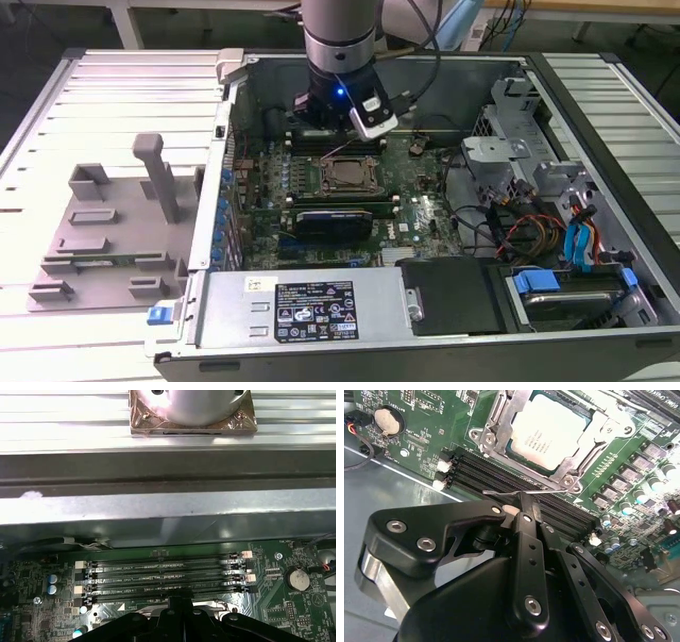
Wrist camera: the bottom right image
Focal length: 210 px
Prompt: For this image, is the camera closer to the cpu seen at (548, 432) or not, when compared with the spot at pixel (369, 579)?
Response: No.

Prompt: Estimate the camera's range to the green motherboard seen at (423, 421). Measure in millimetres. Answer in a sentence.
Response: The green motherboard seen at (423, 421) lies at roughly 164 millimeters from the camera.

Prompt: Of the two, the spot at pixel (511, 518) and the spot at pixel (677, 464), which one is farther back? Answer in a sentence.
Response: Between the spot at pixel (511, 518) and the spot at pixel (677, 464), the one lying at greater depth is the spot at pixel (677, 464).

